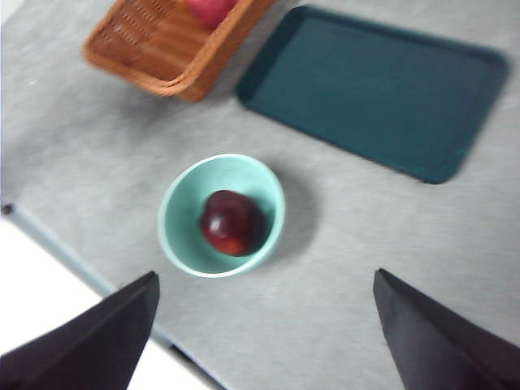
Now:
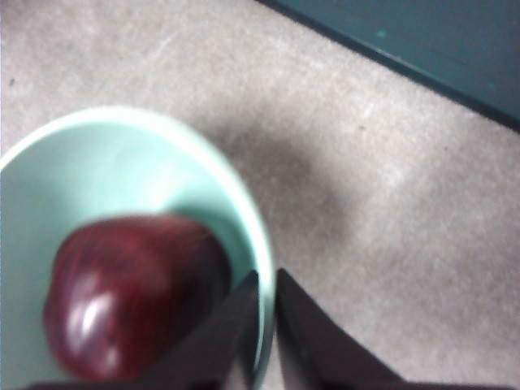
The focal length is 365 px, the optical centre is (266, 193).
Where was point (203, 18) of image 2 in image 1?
[248, 126]
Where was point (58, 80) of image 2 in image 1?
[181, 154]
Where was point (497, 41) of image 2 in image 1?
[364, 130]
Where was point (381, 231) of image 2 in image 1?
[324, 203]
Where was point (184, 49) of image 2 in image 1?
[240, 139]
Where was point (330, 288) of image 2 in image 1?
[304, 228]
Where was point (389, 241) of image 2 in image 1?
[327, 207]
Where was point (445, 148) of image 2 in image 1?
[347, 170]
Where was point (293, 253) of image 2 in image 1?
[289, 216]
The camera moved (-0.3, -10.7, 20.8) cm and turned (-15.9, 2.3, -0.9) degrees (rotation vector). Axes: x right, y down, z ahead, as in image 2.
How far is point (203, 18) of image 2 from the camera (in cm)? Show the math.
Same point in image 1: (248, 126)
Lens distortion: small
Without the rotation = (248, 126) rotated by (15.9, -2.3, 0.9) degrees = (233, 12)
Shift in x = 233 - 203 = 30 px
Pixels from centre = 233 - 266 = -33 px
Depth = (focal length · move right - pixels from centre · move ahead) / shift = (365 · (-0.3) - (-33) · 20.8) / 30 = (-109.5 - (-686.4)) / 30 = 576.9 / 30 = 19.2 cm
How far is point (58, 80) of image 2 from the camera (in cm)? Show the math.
Same point in image 1: (181, 154)
Lens distortion: small
Without the rotation = (181, 154) rotated by (15.9, -2.3, 0.9) degrees = (160, 43)
Shift in x = 160 - 58 = 102 px
Pixels from centre = 160 - 266 = -106 px
Depth = (focal length · move right - pixels from centre · move ahead) / shift = (365 · (-0.3) - (-106) · 20.8) / 102 = (-109.5 - (-2204.8)) / 102 = 2095.3 / 102 = 20.5 cm
